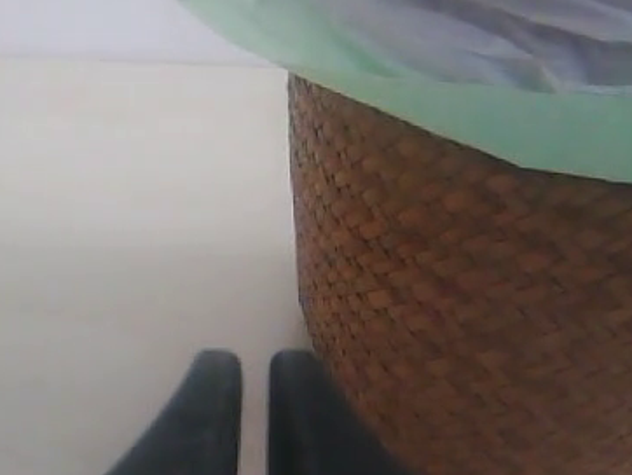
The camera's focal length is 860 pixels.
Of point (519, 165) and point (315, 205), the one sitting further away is point (315, 205).
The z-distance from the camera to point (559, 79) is 0.19 m.
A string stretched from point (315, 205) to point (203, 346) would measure 0.12 m.
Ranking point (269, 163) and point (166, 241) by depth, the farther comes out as point (269, 163).
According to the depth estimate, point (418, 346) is 0.28 m from the camera.
